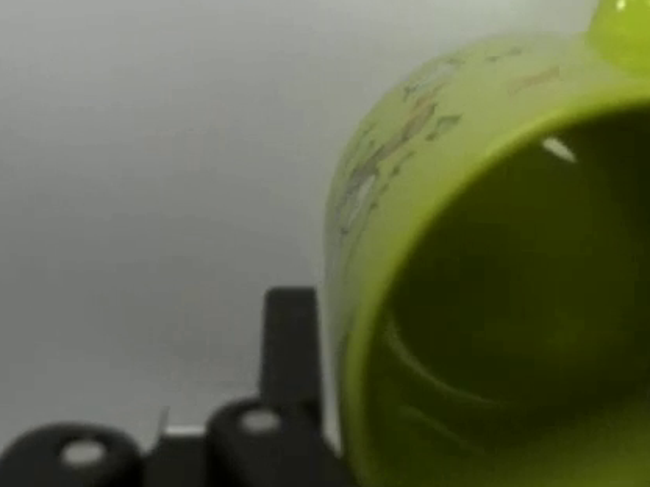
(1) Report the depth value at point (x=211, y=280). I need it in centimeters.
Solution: roughly 24.3 centimeters
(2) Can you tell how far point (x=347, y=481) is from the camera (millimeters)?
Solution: roughly 115 millimeters
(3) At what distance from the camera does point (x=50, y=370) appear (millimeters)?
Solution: roughly 246 millimeters
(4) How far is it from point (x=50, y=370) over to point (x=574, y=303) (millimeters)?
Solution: roughly 112 millimeters
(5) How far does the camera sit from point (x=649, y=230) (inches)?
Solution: roughly 9.1 inches
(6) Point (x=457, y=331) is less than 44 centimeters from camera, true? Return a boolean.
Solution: true
